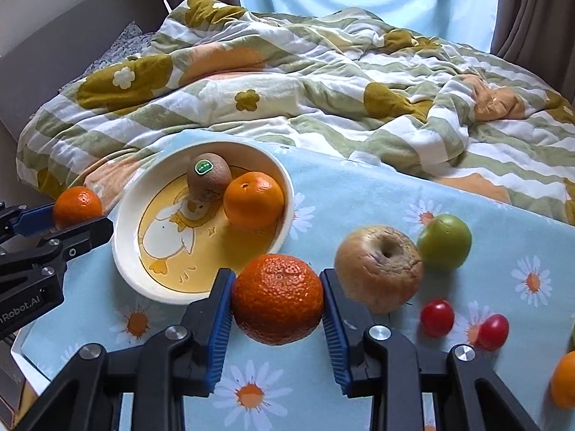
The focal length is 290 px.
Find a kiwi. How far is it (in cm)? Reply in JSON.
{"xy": [209, 175], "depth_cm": 30.0}
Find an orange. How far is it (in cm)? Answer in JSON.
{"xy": [278, 294], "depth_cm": 9.6}
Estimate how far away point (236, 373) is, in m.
0.22
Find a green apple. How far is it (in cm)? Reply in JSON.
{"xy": [443, 243], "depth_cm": 21.5}
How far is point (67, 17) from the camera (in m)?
0.84
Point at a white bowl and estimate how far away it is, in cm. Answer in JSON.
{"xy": [170, 233], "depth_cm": 30.6}
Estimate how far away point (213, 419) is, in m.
0.19
